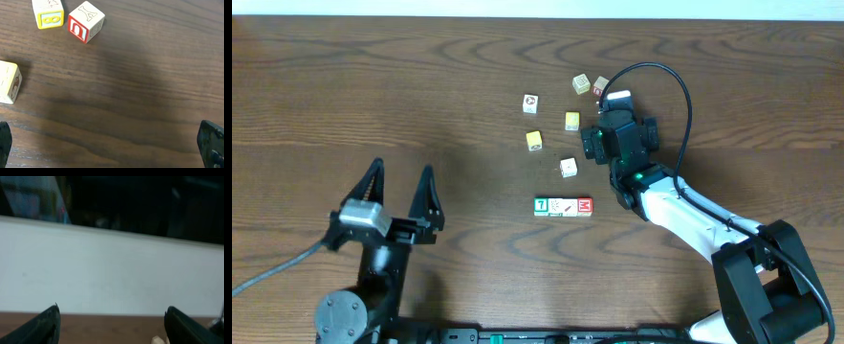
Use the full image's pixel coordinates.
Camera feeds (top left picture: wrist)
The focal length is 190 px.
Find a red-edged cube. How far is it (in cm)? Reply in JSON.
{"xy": [85, 21], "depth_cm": 20.5}
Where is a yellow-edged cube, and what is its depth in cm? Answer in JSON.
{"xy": [47, 8], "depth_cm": 20.3}
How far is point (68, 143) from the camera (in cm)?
17.9
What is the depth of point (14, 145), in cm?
16.8
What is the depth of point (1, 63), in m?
0.17
